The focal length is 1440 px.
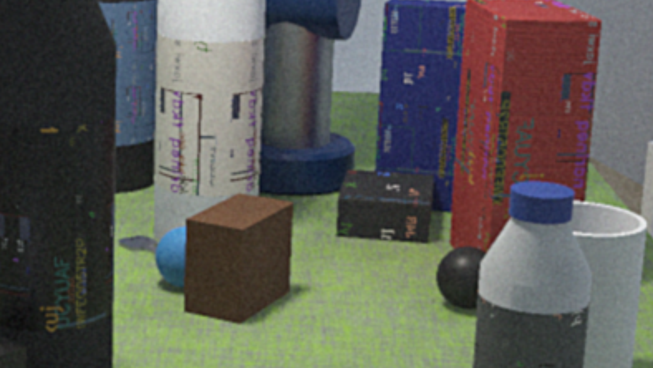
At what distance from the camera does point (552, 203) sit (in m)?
0.698

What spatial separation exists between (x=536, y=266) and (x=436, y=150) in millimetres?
441

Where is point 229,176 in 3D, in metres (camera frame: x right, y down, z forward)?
(-0.068, -0.005, 1.013)

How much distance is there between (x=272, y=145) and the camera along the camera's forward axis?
3.878 ft

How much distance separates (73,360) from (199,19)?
1.007ft

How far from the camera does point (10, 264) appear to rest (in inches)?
29.02

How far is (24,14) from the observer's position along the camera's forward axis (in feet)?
2.331

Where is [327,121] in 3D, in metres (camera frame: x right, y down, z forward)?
(0.001, -0.051, 1.192)

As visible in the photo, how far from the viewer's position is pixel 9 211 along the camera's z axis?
730 mm

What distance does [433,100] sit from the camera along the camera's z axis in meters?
1.126

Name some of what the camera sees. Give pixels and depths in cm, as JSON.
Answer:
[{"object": "block", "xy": [237, 257], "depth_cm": 87.4}]

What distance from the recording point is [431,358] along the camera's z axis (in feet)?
2.786

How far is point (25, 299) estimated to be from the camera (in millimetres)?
741

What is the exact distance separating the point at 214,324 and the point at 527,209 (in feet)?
0.837
